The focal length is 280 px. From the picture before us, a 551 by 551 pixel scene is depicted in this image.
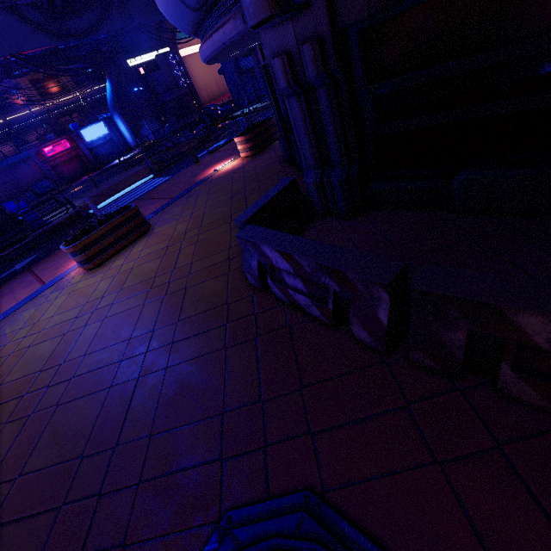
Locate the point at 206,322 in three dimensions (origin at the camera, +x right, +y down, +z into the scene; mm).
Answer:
(-1057, 716, 4203)

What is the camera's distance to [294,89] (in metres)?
4.17

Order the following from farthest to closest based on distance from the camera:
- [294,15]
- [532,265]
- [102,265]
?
[102,265] → [294,15] → [532,265]

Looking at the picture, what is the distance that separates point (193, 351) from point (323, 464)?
2234 millimetres

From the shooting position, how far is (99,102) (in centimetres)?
4175

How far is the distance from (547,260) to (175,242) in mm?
6933

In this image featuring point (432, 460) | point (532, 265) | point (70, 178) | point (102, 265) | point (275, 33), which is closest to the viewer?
point (432, 460)

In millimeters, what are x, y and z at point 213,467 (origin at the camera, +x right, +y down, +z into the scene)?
(-579, 1784, 2555)

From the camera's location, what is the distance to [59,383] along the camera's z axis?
14.2ft

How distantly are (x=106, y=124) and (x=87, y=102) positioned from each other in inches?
266

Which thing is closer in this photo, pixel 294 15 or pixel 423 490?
pixel 423 490

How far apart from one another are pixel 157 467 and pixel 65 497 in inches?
42.5

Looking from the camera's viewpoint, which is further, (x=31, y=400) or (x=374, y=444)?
(x=31, y=400)

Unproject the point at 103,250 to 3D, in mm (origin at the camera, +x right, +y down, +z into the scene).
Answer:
(-4773, -706, 7656)

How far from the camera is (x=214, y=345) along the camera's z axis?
376 centimetres

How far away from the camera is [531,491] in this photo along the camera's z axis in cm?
177

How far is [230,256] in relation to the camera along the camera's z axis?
5500mm

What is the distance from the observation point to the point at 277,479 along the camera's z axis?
230cm

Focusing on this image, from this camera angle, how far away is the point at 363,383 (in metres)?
2.66

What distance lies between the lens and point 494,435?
6.68 ft

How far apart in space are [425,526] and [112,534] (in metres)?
2.58

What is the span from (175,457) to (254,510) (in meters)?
1.03

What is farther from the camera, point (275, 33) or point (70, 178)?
point (70, 178)
